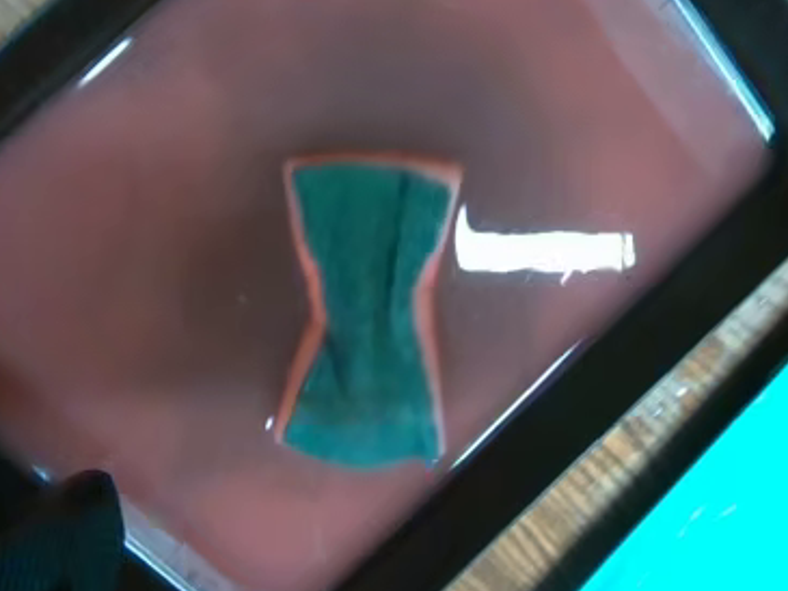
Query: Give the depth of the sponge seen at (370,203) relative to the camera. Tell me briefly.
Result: About 19.6 centimeters from the camera.
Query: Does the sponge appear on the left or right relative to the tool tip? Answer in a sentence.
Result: It's left for the sponge.
